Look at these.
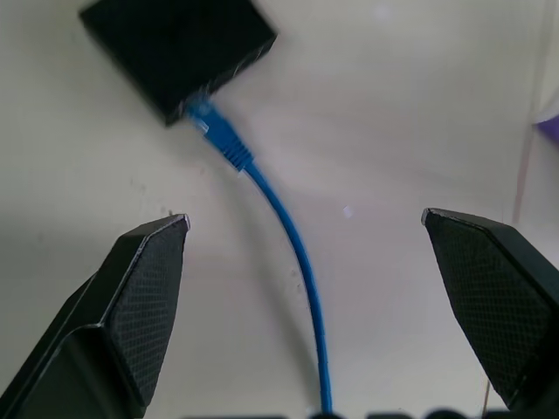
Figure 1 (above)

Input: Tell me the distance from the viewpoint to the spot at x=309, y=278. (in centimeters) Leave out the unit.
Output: 13.8
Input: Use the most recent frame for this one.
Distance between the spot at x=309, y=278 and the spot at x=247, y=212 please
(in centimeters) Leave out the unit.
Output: 3.6
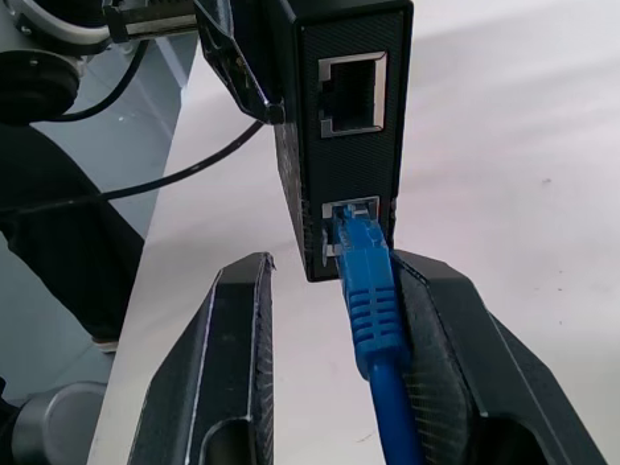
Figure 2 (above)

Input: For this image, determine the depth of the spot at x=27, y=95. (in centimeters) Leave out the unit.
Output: 27.0
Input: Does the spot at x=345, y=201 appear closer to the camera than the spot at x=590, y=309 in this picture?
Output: yes
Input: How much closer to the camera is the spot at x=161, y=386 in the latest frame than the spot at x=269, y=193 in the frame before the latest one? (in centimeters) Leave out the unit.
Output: 7.2
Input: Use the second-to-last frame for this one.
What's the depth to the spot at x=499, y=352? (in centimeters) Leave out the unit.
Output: 6.9
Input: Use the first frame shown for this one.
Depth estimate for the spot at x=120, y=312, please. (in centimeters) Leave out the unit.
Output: 6.0
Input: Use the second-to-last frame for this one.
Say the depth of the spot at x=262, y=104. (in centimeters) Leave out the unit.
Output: 14.0
